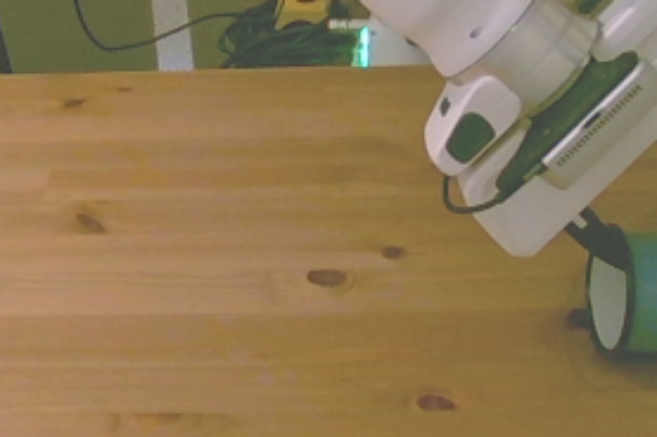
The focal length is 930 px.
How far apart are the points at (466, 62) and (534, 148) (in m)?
0.079
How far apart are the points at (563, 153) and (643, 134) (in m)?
0.050
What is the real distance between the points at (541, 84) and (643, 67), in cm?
7.1
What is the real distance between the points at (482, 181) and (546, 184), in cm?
4.1
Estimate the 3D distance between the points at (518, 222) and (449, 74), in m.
0.109
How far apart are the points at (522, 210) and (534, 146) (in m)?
0.042
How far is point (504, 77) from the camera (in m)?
0.543
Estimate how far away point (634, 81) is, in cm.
56.3
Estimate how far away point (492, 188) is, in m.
0.588
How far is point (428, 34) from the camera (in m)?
0.549
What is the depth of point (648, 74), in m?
0.561
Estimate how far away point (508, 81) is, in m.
0.544
